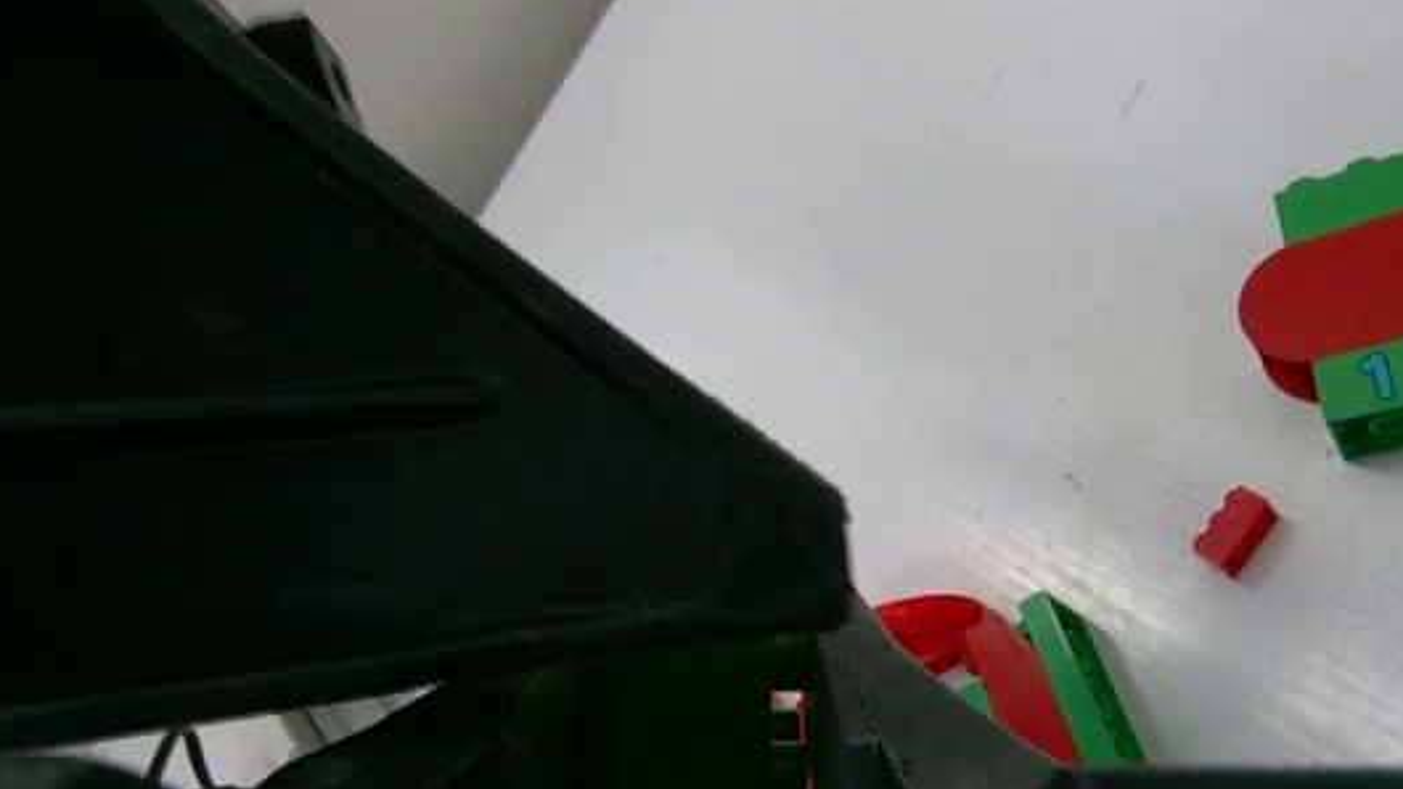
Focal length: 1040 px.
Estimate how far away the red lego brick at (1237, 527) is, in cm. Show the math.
Physical size ≈ 2.3 cm
Opposite edges: (1212, 563), (1260, 497)
Size in the image = √((1260 − 1212)² + (563 − 497)²) = 82 px
Depth = focal length × physical size ÷ size in the image = 1040 × 2.3 ÷ 82 = 29.2 cm
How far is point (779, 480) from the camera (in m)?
0.093
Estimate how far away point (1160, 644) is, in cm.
31.2
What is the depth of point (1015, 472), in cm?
36.1
